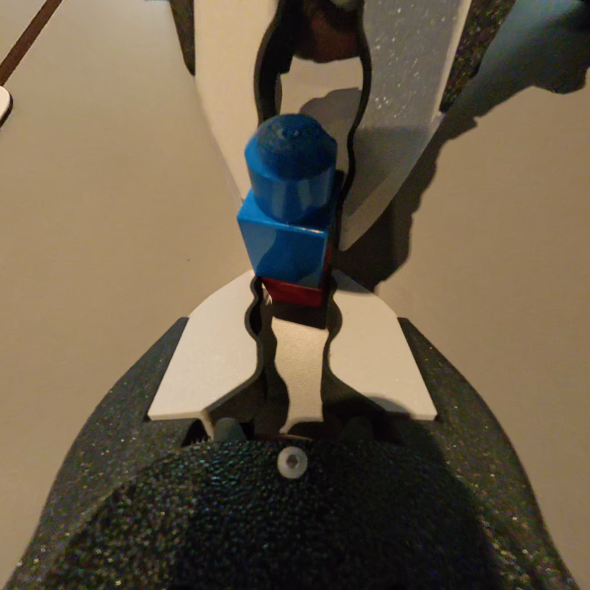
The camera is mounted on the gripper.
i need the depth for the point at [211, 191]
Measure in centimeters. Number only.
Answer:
18
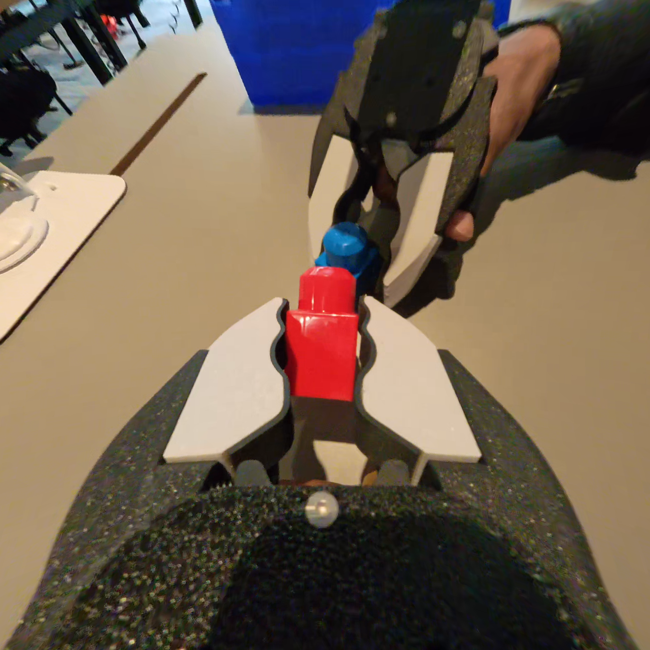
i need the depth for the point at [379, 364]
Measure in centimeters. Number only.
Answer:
9
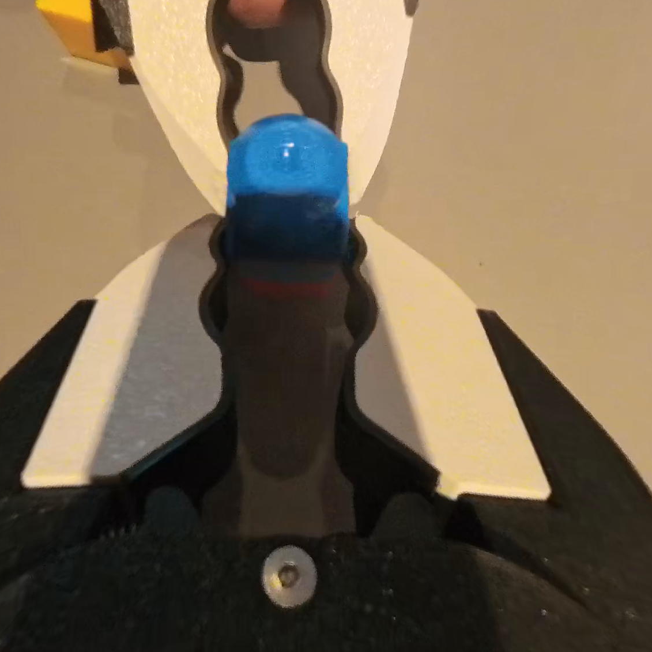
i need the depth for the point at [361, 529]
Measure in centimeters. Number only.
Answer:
18
